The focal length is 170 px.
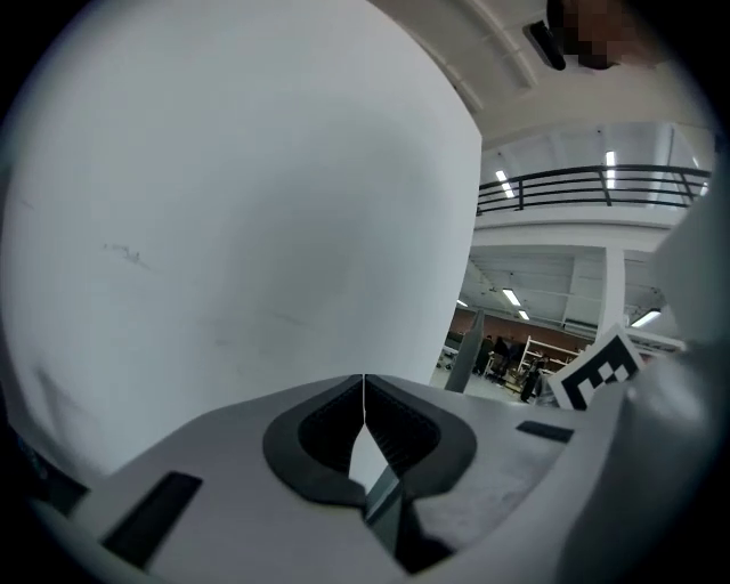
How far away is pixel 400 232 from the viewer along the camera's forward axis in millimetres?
436

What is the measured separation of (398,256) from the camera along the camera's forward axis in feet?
1.423

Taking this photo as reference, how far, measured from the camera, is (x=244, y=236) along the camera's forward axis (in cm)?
27.6

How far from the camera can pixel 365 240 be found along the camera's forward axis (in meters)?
0.389

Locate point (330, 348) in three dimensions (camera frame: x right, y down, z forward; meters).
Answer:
(-0.073, 0.133, 0.372)

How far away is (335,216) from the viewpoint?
13.95 inches

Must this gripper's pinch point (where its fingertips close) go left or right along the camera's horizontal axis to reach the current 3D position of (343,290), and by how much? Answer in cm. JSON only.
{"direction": "left", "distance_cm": 4.9}

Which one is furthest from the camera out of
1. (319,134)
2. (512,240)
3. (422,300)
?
(512,240)

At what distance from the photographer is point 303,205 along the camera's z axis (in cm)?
32.1

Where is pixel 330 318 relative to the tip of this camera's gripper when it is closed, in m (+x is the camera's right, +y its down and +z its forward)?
(-0.078, 0.010, 0.256)

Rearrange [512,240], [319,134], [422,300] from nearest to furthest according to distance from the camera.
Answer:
[319,134]
[422,300]
[512,240]

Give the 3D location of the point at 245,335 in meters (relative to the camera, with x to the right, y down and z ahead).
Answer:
(-0.231, 0.092, 0.297)

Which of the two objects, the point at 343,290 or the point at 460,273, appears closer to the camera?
the point at 343,290

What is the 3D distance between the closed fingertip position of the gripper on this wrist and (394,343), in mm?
373

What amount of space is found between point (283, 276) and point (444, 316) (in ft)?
1.690

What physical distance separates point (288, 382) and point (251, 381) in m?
0.080

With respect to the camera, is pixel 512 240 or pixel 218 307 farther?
pixel 512 240

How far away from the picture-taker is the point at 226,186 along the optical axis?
0.244 meters

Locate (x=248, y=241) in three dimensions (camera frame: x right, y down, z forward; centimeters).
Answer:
(-21.3, -9.0, 28.1)

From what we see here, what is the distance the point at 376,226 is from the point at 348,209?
8.0 centimetres

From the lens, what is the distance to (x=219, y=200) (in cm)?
24.3

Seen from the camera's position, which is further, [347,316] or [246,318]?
[347,316]

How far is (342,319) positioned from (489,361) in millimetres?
6338

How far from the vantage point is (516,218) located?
183.0 cm

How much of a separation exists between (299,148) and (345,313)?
1.239ft

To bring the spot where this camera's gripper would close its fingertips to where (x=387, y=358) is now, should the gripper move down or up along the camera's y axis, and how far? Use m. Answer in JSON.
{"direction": "down", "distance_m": 0.139}

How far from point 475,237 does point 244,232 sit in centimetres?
303.0
